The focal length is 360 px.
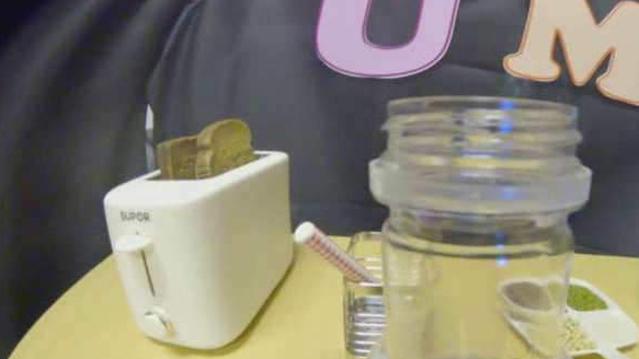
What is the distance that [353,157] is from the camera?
70.2 cm

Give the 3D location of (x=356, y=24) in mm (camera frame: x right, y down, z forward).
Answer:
(35, -356, 662)

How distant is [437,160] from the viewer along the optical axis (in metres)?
0.06

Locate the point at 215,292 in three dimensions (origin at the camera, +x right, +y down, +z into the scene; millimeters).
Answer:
(-96, 101, 292)

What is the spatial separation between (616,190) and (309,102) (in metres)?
0.66

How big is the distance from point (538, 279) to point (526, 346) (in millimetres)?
18

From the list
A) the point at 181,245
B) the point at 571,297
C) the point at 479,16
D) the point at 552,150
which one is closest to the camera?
the point at 552,150

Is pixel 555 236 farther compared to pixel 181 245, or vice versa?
pixel 181 245

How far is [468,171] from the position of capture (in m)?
0.06

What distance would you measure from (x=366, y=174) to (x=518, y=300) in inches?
25.45

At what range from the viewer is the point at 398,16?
0.64 metres

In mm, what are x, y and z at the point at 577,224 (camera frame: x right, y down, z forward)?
(523, 85, 598)

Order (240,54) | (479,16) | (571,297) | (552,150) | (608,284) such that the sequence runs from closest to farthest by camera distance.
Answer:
(552,150) < (571,297) < (608,284) < (479,16) < (240,54)

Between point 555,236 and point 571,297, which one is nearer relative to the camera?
point 555,236

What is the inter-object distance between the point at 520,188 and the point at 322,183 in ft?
2.21

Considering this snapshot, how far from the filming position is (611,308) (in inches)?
11.56

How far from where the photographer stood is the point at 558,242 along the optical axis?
0.06 m

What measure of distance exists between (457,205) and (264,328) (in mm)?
343

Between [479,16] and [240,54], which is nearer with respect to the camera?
[479,16]

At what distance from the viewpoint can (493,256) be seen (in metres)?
0.06

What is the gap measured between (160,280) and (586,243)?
0.77 meters

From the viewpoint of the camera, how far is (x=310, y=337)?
326 mm

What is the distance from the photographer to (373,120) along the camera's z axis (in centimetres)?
68.3
